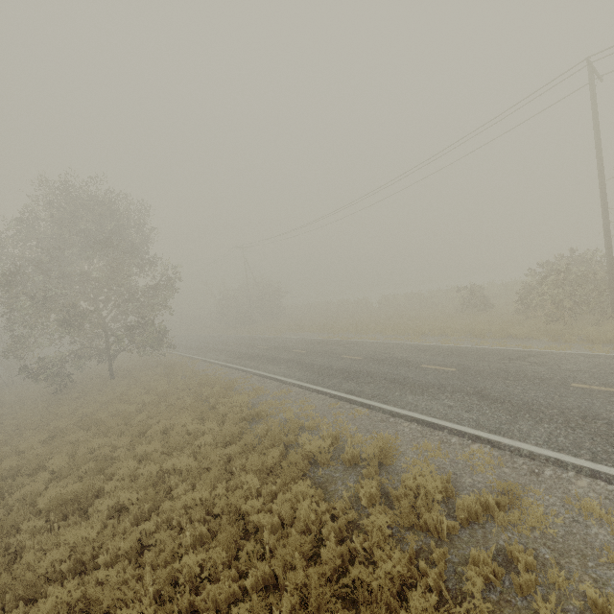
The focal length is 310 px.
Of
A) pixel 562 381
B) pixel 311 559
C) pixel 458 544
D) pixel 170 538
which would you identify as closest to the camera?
pixel 458 544

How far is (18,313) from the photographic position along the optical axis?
63.4ft

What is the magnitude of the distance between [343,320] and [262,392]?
19199mm

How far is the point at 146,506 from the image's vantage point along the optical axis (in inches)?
288

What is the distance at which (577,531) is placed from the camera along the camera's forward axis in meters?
4.80

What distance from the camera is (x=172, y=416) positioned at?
1342 centimetres

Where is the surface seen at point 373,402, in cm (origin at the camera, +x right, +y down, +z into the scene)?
(229, 328, 1056)

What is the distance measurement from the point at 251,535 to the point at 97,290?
19.0 metres

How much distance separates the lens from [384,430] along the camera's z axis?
8.92 meters

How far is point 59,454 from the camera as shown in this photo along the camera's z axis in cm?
1134

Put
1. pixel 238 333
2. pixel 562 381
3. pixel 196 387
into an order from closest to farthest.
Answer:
pixel 562 381
pixel 196 387
pixel 238 333

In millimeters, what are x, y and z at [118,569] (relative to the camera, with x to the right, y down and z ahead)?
(-3466, 4824, 5645)

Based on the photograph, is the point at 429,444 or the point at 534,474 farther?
the point at 429,444

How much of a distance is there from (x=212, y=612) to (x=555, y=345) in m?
14.6

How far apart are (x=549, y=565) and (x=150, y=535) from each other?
7.20m

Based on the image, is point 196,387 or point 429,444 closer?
point 429,444

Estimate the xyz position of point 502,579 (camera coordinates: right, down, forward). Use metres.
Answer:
(2.75, 3.85, 4.33)

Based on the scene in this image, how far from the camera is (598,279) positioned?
14891mm

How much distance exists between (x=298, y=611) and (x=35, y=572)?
18.7 ft

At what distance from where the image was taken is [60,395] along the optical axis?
66.4 feet

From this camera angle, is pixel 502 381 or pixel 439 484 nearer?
pixel 439 484
